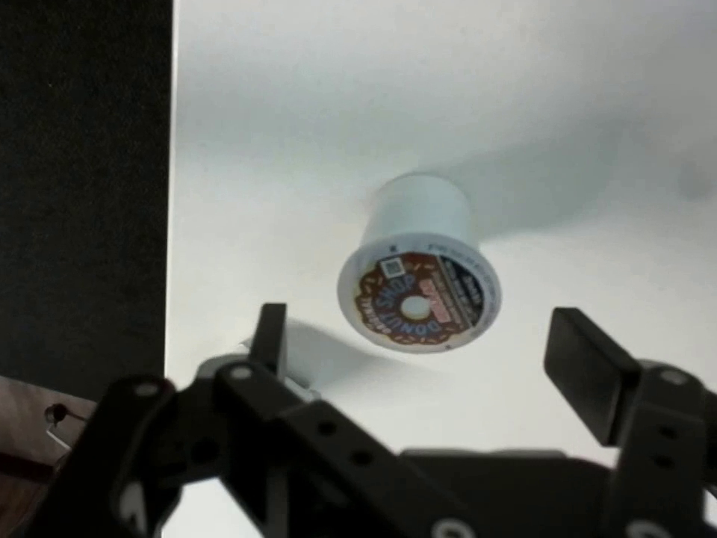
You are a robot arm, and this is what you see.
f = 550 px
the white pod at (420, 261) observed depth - 16 centimetres.
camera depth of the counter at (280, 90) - 18 centimetres.
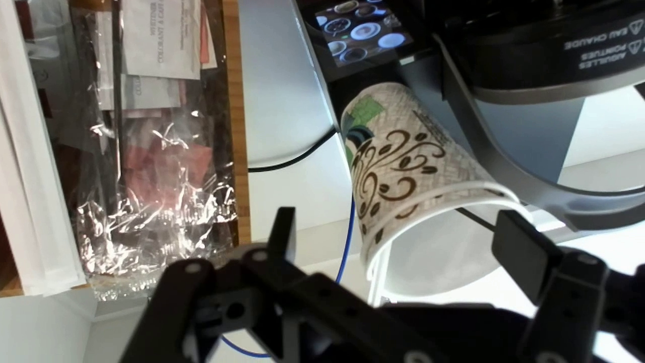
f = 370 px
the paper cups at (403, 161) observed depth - 19 centimetres.
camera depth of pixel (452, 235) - 23 centimetres.
